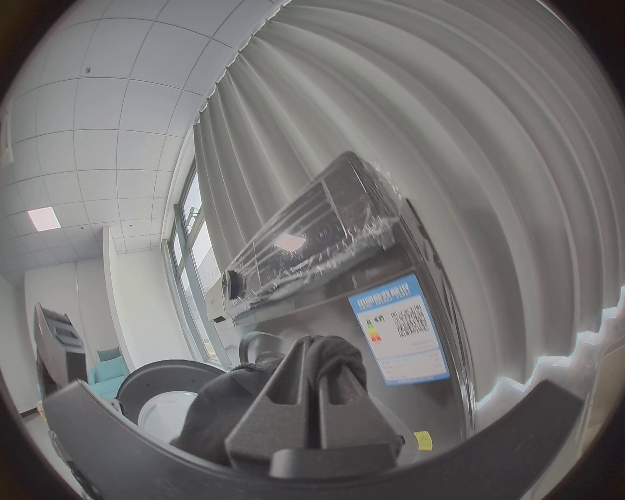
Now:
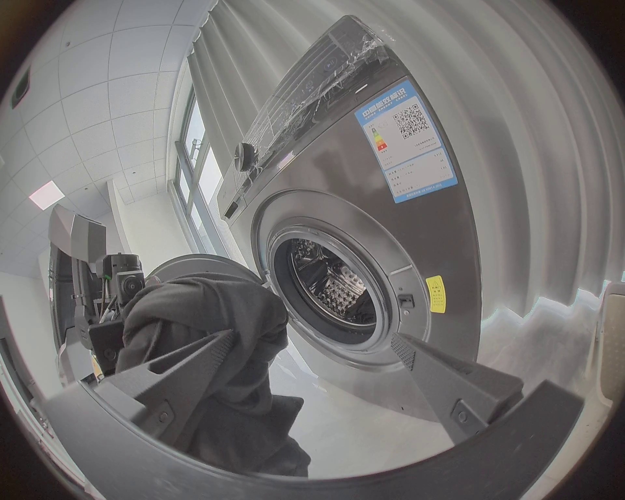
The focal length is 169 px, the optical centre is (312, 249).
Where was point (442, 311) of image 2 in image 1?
[429, 449]
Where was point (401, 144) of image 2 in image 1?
[397, 341]
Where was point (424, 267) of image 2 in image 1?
[413, 426]
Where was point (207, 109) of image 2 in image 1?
[206, 186]
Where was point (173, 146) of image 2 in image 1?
[172, 209]
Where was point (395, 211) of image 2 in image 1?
[386, 390]
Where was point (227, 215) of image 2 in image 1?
[214, 320]
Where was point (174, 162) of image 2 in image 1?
[171, 223]
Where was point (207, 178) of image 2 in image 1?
[200, 245]
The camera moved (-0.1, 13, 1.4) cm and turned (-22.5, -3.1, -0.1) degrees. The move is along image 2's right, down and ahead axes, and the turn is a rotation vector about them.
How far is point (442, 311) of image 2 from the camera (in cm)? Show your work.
In image 1: (429, 449)
Lens distortion: too large to triangulate
Depth by eye ≈ 17.3 cm
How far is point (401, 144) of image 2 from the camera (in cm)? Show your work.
In image 1: (397, 341)
Lens distortion: too large to triangulate
Depth by eye ≈ 13.6 cm
